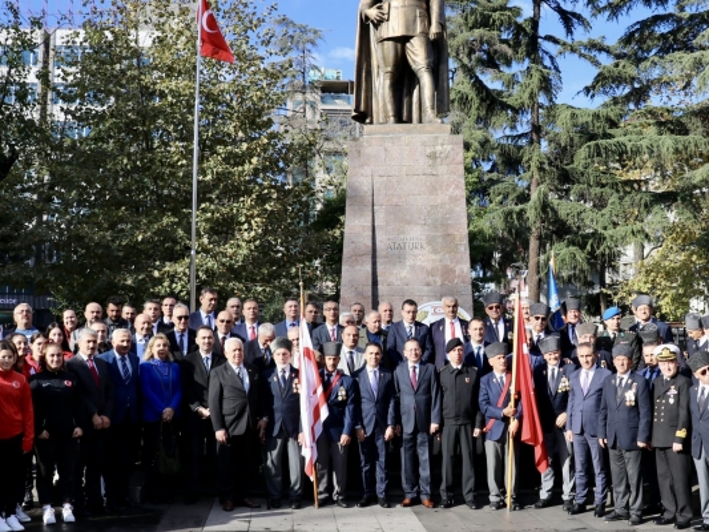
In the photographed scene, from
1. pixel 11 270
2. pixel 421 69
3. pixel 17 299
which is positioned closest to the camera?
pixel 421 69

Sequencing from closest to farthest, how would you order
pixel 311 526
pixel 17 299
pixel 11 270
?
pixel 311 526
pixel 11 270
pixel 17 299

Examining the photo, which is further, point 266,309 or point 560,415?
point 266,309

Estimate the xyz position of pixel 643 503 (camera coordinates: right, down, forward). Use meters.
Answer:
(2.66, 2.19, 8.63)

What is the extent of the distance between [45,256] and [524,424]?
70.3ft

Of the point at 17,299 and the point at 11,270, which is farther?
the point at 17,299

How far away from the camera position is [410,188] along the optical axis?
12.8 meters

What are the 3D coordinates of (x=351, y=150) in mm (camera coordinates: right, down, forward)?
(-33, -1574, 13041)

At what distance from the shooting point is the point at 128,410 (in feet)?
29.8

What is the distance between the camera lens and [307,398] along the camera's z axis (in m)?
8.93

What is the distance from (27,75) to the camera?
2923cm

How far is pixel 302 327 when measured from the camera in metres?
8.97

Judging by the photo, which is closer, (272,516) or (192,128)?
(272,516)

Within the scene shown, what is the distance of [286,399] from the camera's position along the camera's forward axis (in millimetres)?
9216

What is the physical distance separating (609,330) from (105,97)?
60.5 feet

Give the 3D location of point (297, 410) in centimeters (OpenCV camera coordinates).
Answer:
(-55, 139, 923)

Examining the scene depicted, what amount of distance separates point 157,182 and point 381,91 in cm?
1278

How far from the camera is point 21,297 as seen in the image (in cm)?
5505

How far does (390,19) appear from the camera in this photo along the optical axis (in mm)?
13021

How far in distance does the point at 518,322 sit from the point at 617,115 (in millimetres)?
21036

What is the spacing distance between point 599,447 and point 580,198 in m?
21.5

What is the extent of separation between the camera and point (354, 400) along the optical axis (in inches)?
364

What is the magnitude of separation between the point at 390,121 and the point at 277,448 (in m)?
5.64
